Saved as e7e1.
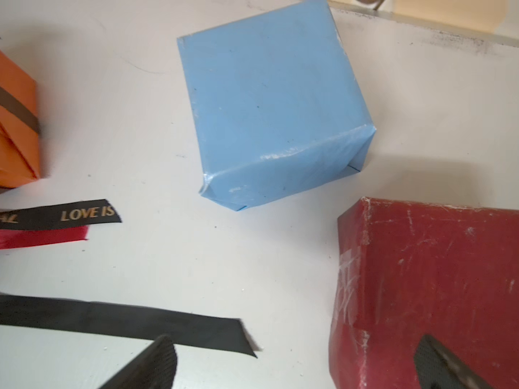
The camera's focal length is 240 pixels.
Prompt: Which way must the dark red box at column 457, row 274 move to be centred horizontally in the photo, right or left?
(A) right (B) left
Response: (B) left

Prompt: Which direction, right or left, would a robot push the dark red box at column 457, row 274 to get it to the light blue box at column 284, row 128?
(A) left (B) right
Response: (A) left

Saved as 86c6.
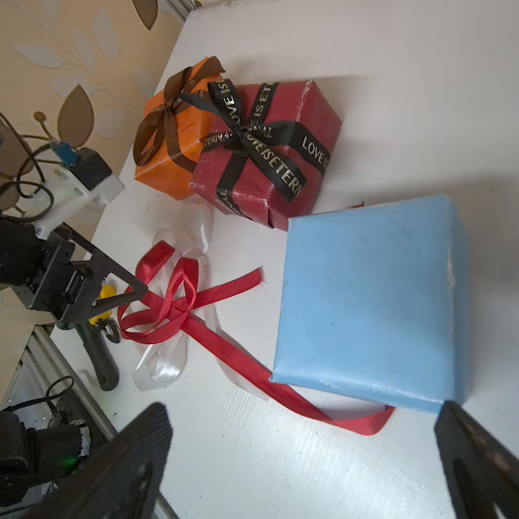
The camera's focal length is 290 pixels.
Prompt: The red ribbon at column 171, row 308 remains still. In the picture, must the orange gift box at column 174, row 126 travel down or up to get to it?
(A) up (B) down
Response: (B) down

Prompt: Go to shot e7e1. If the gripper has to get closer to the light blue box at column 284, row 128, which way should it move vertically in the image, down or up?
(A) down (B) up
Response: (B) up

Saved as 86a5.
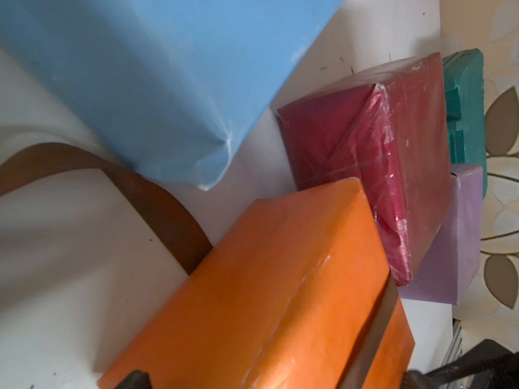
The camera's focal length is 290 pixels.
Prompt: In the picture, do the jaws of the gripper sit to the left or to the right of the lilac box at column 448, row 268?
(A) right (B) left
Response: (B) left

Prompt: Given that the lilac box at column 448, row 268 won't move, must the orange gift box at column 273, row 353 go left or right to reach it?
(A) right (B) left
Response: (A) right

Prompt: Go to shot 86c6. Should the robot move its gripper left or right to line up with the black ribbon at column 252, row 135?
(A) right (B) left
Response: (B) left

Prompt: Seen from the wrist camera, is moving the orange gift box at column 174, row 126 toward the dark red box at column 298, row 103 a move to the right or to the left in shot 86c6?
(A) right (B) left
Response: (A) right

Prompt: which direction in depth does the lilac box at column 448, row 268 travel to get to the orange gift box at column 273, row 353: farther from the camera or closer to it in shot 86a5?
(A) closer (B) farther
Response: (A) closer

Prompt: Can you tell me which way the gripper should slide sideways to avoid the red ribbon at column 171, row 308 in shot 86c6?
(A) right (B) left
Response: (A) right

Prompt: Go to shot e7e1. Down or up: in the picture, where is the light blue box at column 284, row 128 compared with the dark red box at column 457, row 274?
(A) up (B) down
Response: (A) up

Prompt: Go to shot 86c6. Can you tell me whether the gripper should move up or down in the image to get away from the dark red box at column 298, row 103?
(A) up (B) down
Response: (B) down

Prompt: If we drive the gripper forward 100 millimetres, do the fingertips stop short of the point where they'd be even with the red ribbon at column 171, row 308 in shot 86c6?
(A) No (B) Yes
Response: (B) Yes

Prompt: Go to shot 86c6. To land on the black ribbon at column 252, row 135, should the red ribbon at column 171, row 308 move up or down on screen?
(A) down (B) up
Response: (B) up

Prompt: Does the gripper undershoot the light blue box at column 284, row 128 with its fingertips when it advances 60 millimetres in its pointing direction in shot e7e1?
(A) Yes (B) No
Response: (A) Yes

